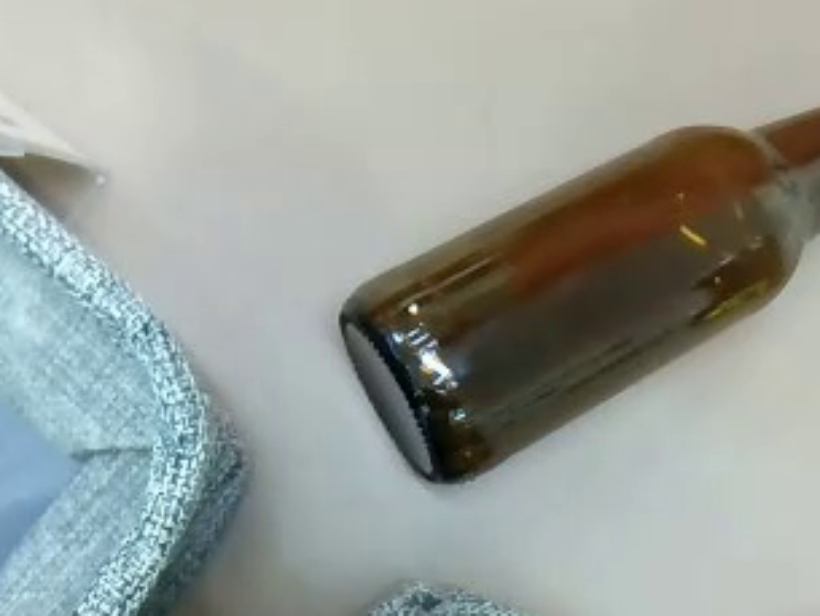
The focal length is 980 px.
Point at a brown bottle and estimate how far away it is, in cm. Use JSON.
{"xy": [528, 318], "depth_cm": 22.2}
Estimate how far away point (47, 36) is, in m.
0.264
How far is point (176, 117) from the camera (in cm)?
26.7
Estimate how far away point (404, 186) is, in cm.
27.4
